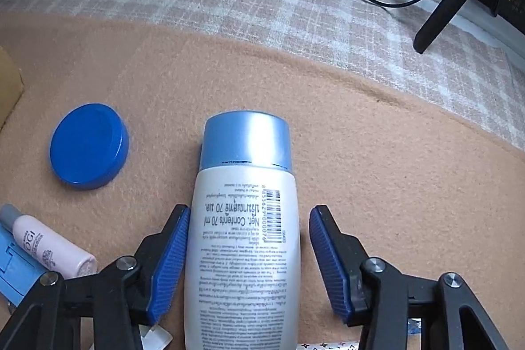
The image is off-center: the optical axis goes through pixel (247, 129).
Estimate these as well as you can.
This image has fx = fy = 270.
Report x, y, z in cm for the small pink tube, relative to the camera, with axes x forward, y left, z up.
=> 10.2, 10.1, -5.1
Estimate the offset from the camera to the round dark-blue lid in cm, expressed along x forward, y left, z up.
=> 13.1, 8.8, -0.2
